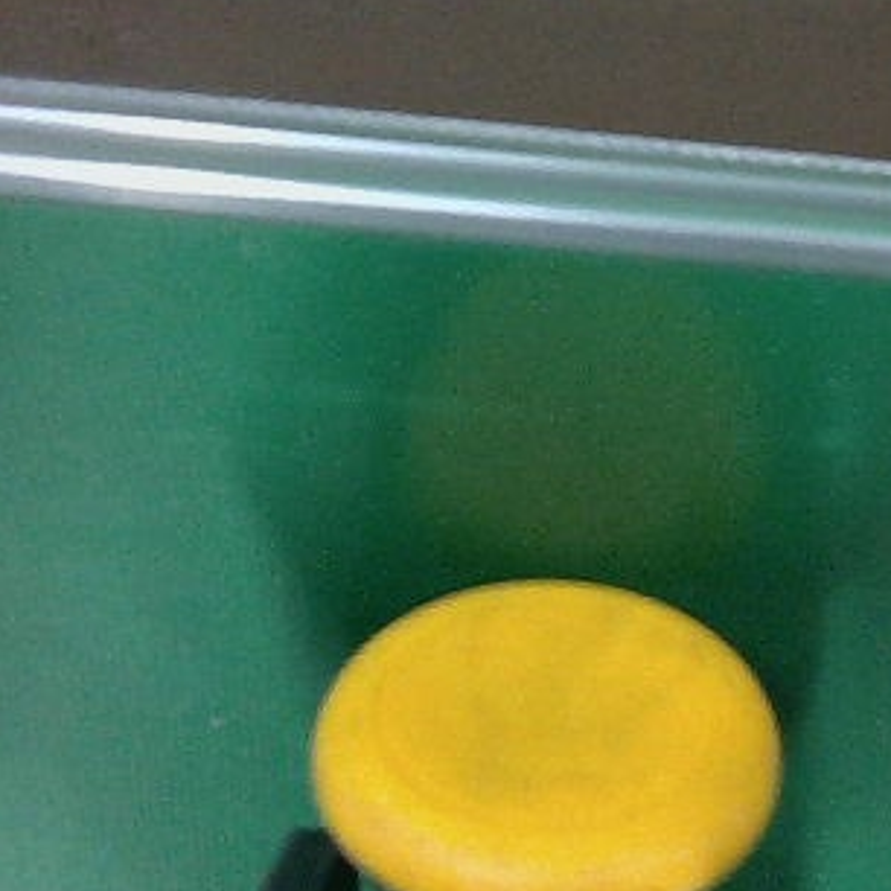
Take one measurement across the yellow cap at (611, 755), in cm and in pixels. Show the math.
Physical size ≈ 4.0 cm
Endpoints: (313, 755), (778, 755)
Size in the image = 778 − 313 = 465 px
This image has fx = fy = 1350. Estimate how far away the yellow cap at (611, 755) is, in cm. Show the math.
Depth = focal length × physical size / size in the image = 1350 × 4.0 / 465 = 11.6 cm
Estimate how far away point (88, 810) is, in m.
0.144
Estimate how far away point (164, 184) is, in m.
0.113
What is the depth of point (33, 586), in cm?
13.1
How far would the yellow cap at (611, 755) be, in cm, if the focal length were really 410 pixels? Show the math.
Depth = focal length × physical size / size in the image = 410 × 4.0 / 465 = 3.5 cm
